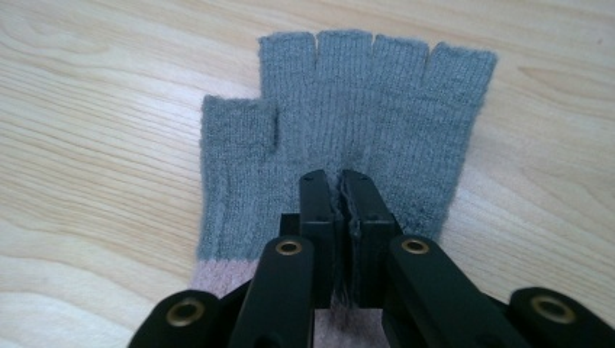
Prompt: Range to the point at <386, 67>? Round it.
Response: roughly 5in

Prompt: closer to camera: the point at <251, 29> or the point at <422, 290>?
Response: the point at <422, 290>

Prompt: With the point at <222, 271> as zero, what's the depth of the point at <506, 180>? Round it.
Response: roughly 1in

Prompt: The point at <506, 180> is how far from the point at <206, 123>? Round it.
Response: roughly 5in

Prompt: Camera distance of the point at <235, 116>? Round it.
Response: roughly 5in

